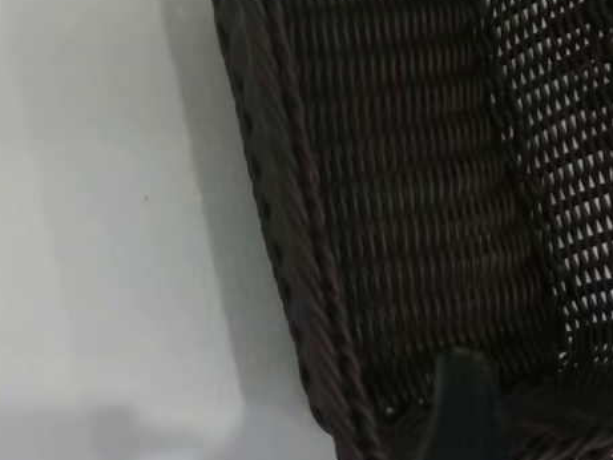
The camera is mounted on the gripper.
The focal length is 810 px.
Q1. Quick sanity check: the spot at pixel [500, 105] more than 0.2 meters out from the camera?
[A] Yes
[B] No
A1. A

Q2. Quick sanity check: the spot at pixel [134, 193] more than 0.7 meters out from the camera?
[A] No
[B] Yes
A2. A

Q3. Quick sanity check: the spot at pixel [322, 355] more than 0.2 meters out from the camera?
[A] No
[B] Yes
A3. B

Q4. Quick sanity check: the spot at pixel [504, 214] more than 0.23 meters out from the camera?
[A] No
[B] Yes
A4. B

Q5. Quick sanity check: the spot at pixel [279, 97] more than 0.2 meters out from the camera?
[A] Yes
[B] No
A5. A

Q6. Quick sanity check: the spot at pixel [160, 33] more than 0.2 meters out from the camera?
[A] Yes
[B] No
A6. A

